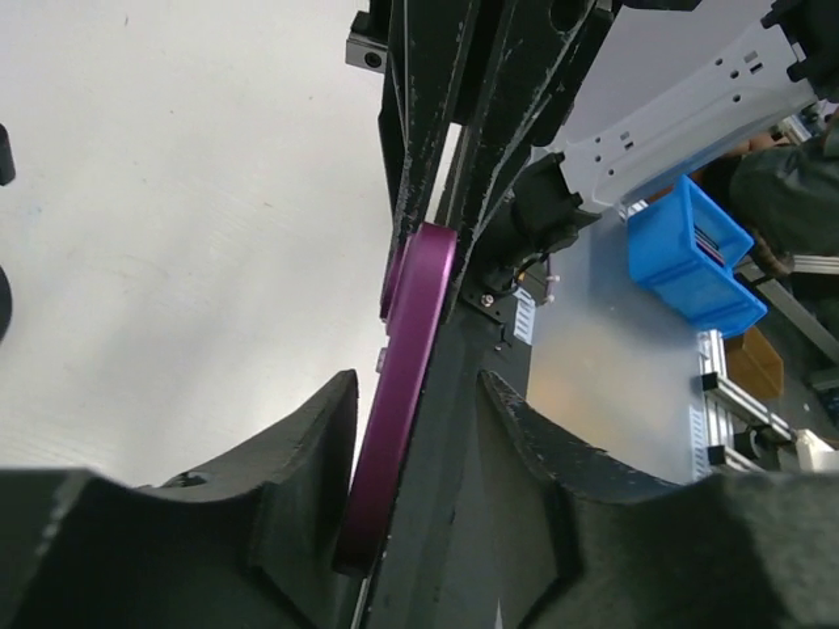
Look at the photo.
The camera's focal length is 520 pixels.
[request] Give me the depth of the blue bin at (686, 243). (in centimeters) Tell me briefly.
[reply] The distance between the lens and the blue bin at (686, 243) is 74.7 cm.
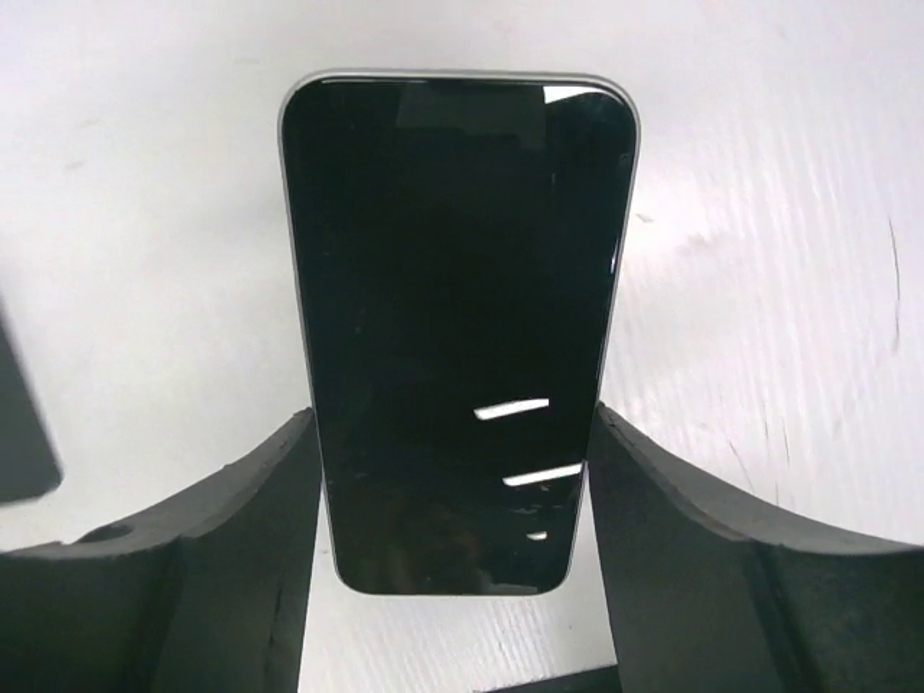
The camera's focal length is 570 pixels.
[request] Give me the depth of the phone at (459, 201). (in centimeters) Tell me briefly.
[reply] The distance between the lens and the phone at (459, 201) is 11.4 cm.
